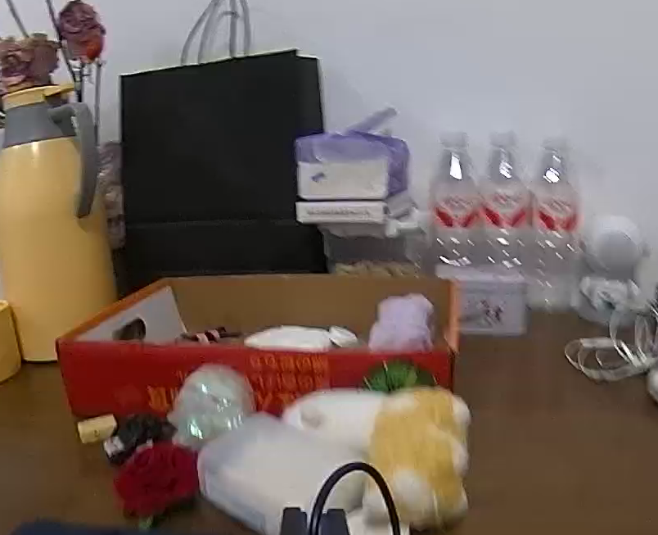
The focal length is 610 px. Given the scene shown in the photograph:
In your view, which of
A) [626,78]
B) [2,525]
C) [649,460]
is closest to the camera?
[2,525]

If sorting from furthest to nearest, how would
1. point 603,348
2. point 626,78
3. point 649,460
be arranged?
point 626,78 > point 603,348 > point 649,460

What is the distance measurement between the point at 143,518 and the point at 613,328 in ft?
1.875

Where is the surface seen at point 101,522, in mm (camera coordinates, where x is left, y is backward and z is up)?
(143, -337, -155)

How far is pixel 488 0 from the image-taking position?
70.1cm

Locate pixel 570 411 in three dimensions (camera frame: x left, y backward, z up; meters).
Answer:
(-0.200, -0.462, -0.112)

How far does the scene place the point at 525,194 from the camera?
2.332ft

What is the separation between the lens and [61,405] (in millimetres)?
512

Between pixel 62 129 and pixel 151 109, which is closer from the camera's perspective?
pixel 62 129

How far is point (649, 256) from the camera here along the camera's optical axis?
72.2 centimetres

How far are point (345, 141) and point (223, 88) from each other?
0.174 meters

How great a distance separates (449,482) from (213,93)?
55.2cm

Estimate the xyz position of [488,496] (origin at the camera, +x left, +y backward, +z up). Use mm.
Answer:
(-102, -353, -141)

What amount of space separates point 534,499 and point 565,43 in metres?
0.577

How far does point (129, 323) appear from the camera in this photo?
0.596m

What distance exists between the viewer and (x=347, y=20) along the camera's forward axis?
74.5cm

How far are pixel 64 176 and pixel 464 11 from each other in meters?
0.513

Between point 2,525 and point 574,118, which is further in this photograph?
point 574,118

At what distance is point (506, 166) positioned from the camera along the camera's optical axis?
72.6 cm

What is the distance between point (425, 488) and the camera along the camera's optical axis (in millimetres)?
298

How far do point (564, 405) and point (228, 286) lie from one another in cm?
37.8

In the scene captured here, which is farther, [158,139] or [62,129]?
[158,139]

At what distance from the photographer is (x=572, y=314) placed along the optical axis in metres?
0.718
